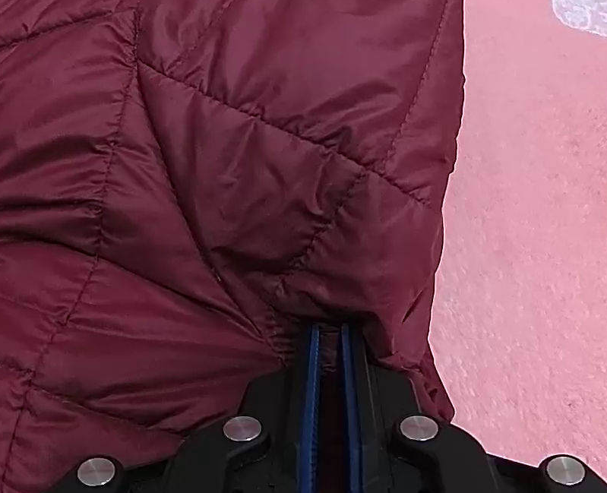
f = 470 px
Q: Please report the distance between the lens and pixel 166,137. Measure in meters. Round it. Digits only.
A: 0.11
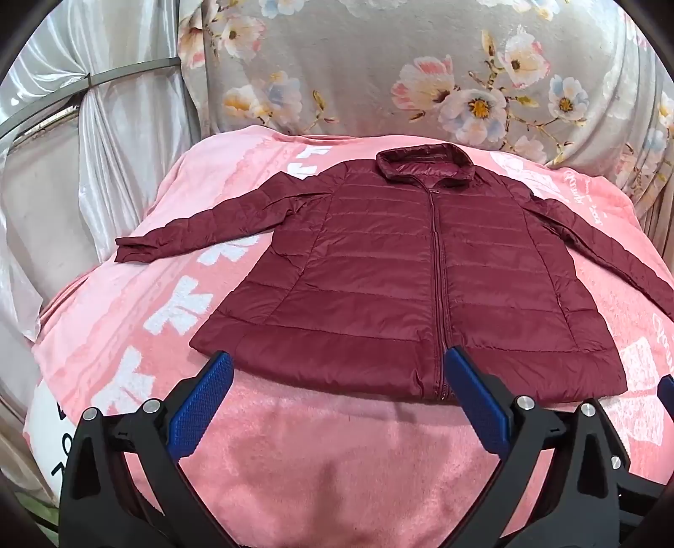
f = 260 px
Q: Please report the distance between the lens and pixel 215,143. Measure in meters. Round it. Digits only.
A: 0.67
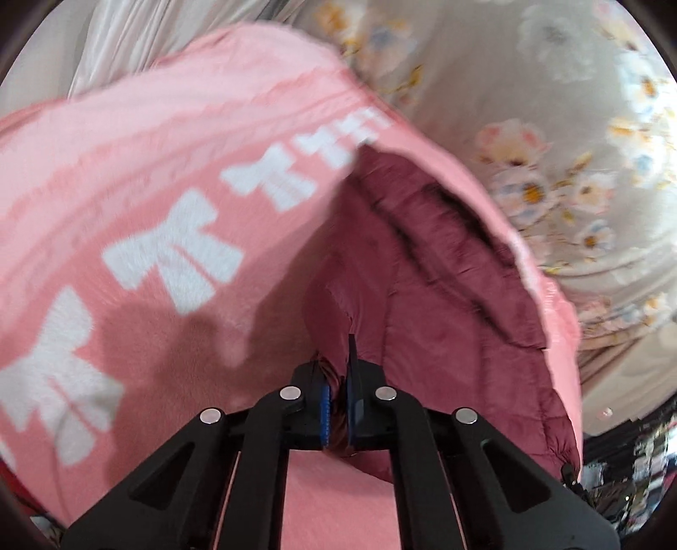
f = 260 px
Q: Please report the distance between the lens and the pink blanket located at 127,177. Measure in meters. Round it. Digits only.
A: 0.19
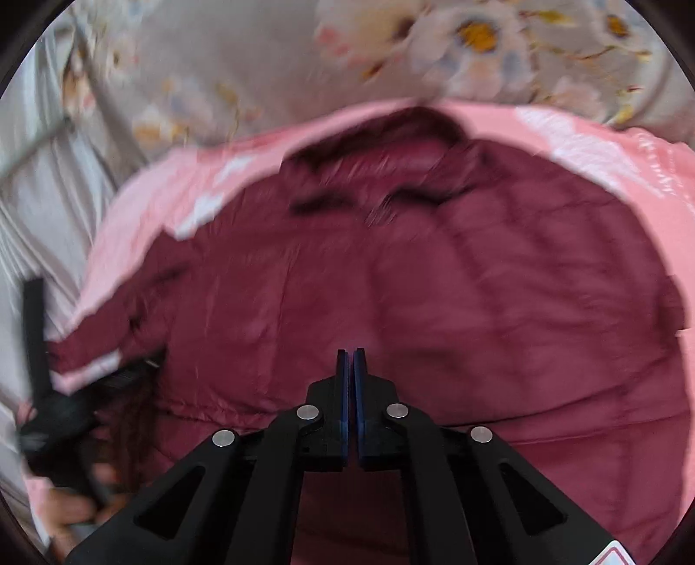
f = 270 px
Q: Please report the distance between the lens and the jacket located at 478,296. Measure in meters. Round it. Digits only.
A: 0.15
